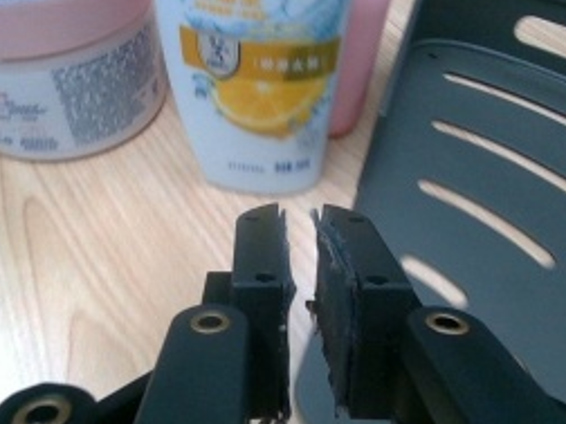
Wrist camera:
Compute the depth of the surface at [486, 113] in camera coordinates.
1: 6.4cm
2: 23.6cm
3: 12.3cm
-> 2: 23.6cm
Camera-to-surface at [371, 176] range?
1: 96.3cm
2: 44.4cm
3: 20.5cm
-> 3: 20.5cm
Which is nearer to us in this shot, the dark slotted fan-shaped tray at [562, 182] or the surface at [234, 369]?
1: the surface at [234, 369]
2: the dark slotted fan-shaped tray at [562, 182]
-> 1: the surface at [234, 369]
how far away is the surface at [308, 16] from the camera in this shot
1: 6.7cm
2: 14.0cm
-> 2: 14.0cm
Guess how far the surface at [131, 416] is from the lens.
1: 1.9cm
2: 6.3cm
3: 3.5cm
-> 2: 6.3cm
